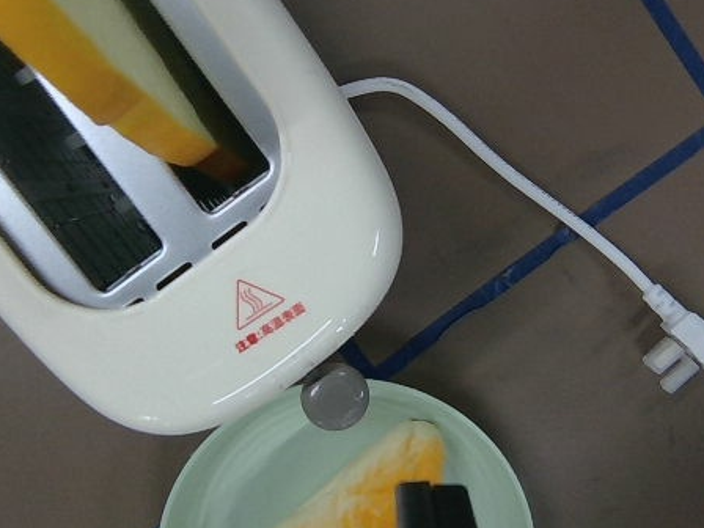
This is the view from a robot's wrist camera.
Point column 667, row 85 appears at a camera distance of 38.1 centimetres.
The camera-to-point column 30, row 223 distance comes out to 23.3 centimetres.
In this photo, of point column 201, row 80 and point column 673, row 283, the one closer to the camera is point column 201, row 80.
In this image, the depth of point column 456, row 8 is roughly 37.7 centimetres.
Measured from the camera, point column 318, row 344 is 23.5 centimetres away.
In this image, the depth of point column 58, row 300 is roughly 23.2 centimetres.
